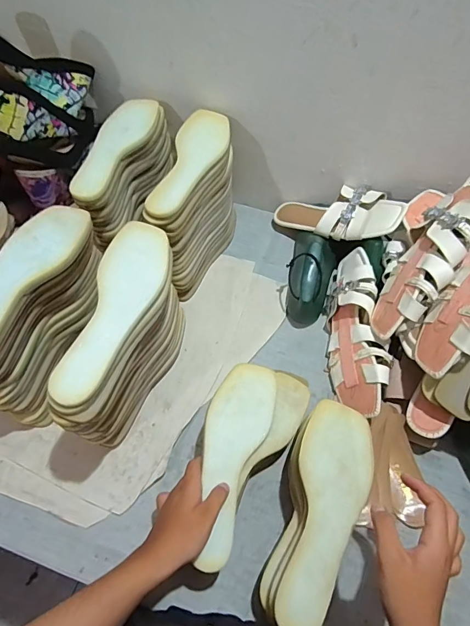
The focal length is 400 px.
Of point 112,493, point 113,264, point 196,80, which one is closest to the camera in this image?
point 113,264

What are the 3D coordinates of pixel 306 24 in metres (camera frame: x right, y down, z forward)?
(0.092, -0.373, 0.520)

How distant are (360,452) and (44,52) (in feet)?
2.540

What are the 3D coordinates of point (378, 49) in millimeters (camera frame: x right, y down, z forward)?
(183, -338, 515)

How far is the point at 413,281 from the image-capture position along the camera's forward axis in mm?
546

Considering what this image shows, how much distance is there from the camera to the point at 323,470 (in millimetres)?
467

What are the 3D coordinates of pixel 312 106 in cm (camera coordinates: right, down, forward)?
(11.8, -31.4, 61.3)

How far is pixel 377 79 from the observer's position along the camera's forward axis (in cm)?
54.7

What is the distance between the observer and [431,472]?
57.1 cm

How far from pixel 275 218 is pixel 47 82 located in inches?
17.11

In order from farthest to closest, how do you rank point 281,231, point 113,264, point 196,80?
point 281,231
point 196,80
point 113,264

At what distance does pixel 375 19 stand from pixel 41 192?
0.531m

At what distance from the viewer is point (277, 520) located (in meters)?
0.540

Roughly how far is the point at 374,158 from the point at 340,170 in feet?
0.196

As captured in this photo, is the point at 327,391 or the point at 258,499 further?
the point at 327,391

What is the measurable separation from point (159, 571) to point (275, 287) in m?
0.472

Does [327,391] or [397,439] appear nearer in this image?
[397,439]

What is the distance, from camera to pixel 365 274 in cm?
63.3

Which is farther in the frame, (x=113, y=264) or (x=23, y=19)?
(x=23, y=19)

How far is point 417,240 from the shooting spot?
0.596 metres

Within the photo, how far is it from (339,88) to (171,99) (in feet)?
0.903

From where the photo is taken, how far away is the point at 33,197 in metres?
0.653

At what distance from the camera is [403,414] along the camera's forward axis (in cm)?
58.1
